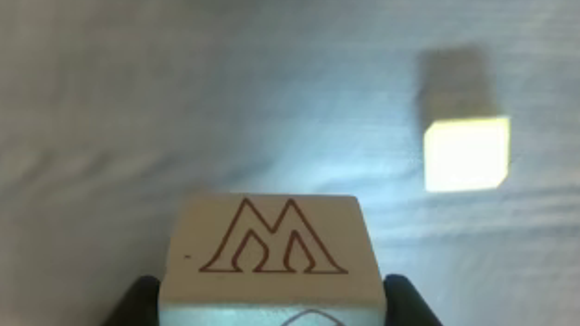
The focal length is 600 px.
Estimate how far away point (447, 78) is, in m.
0.258
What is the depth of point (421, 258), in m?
0.303
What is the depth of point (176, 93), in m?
0.278
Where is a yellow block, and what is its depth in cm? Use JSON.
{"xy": [467, 143], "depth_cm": 23.7}
